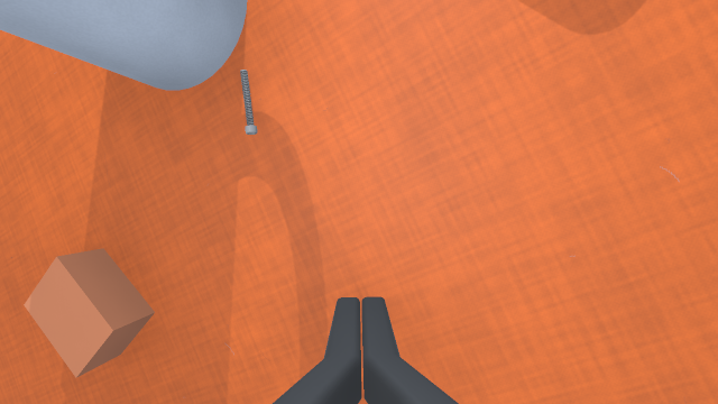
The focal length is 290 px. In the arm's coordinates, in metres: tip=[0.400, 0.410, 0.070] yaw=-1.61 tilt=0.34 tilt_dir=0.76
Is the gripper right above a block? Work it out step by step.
Block: pixel (88, 309)
Where the gripper would land: (363, 313)
Error right in the image ≈ -0.114 m
Error up in the image ≈ 0.001 m
Image right, in the arm's axes = (cos(yaw), sin(yaw)) = (cos(-1.61), sin(-1.61)) = (-0.039, -0.999)
Image up, in the arm's axes = (-sin(yaw), cos(yaw)) = (0.999, -0.039)
Move = error right × image right + error up × image up = -0.114 × (-0.039, -0.999) + 0.001 × (0.999, -0.039) = (0.005, 0.114) m
Target = tip + move = (0.400, 0.410) + (0.005, 0.114) = (0.405, 0.524) m
Length of the move = √(0.005² + 0.114²) = 0.114 m
Lined up (within 0.02 m)? 0.114 ≥ 0.02, so no
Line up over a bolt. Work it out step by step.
Bolt: pixel (248, 106)
Where the gripper would land: (363, 313)
Error right in the image ≈ -0.045 m
Error up in the image ≈ 0.083 m
Image right, in the arm's axes = (cos(yaw), sin(yaw)) = (cos(-1.61), sin(-1.61)) = (-0.039, -0.999)
Image up, in the arm's axes = (-sin(yaw), cos(yaw)) = (0.999, -0.039)
Move = error right × image right + error up × image up = -0.045 × (-0.039, -0.999) + 0.083 × (0.999, -0.039) = (0.085, 0.042) m
Target = tip + move = (0.400, 0.410) + (0.085, 0.042) = (0.485, 0.452) m
Length of the move = √(0.085² + 0.042²) = 0.095 m
Lined up before moving (within 0.02 m)? 0.095 ≥ 0.02, so no
